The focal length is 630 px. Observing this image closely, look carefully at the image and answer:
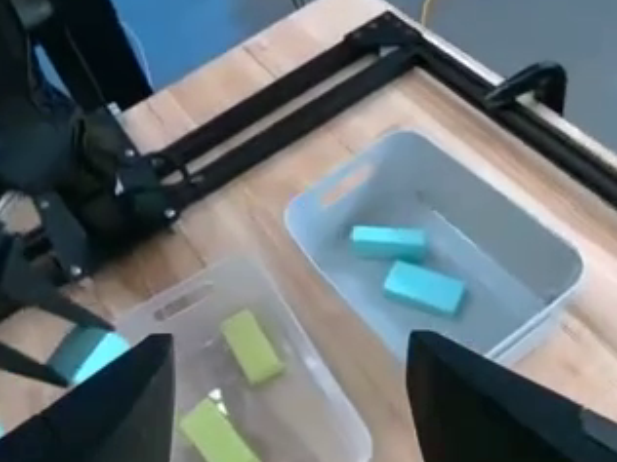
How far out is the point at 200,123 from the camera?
71.0 centimetres

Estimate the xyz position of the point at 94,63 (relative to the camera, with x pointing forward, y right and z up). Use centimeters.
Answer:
(93.1, -32.2, 25.3)

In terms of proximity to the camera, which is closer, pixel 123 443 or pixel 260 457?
pixel 123 443

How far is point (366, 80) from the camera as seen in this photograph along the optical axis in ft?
2.254

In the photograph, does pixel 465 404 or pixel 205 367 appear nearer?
pixel 465 404

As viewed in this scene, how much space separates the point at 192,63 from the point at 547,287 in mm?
1896

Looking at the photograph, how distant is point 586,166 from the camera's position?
57.3cm

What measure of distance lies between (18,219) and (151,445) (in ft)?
2.191

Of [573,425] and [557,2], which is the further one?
[557,2]

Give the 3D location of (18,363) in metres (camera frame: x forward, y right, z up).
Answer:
(0.313, -0.151, -0.069)

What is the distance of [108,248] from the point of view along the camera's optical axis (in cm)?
60.9

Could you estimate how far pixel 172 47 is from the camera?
2276 millimetres

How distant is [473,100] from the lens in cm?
65.3

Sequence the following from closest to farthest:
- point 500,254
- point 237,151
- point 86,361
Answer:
point 86,361, point 500,254, point 237,151

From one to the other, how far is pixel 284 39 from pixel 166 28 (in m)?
1.749

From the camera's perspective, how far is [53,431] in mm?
66

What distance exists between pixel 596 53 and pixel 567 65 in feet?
0.283

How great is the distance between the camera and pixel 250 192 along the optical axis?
642 mm

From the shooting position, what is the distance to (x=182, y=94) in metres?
0.747

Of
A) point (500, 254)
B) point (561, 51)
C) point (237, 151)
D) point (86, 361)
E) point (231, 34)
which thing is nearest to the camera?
point (86, 361)

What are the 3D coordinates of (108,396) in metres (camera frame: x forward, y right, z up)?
(0.077, -0.025, -0.021)

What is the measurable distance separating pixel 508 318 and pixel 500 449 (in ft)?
1.492

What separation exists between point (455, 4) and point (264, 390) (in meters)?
1.897
